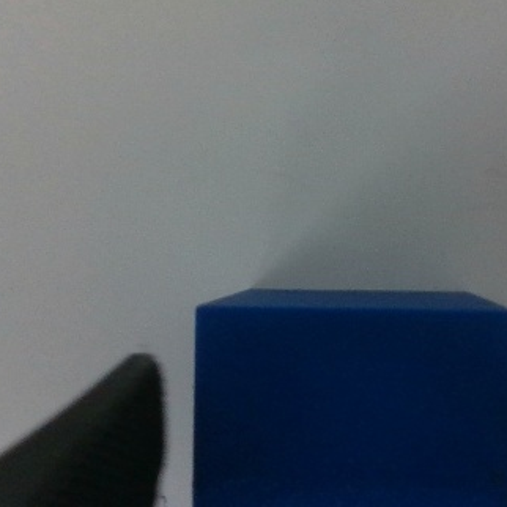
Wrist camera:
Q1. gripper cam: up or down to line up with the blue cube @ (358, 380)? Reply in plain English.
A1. Direction: up.

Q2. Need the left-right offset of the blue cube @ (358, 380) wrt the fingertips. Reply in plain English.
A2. It's 0.002 metres right.

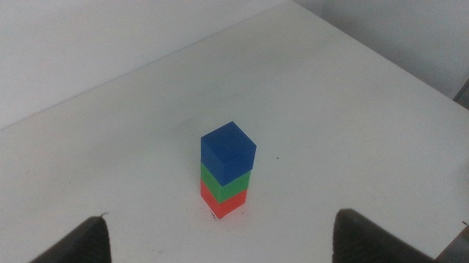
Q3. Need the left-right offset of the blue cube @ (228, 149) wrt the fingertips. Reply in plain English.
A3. It's 0.020 metres right.

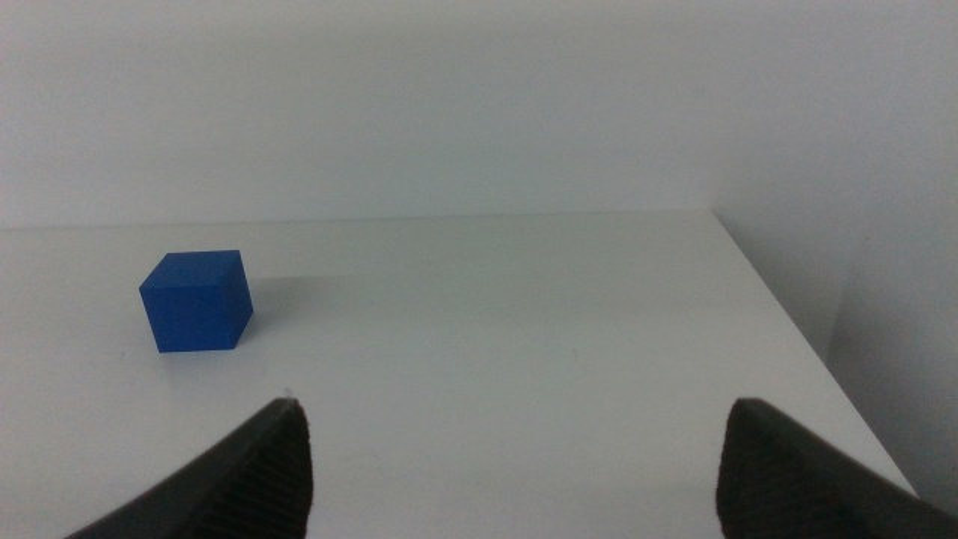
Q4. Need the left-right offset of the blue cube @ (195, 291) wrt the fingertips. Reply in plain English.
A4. It's 0.187 metres left.

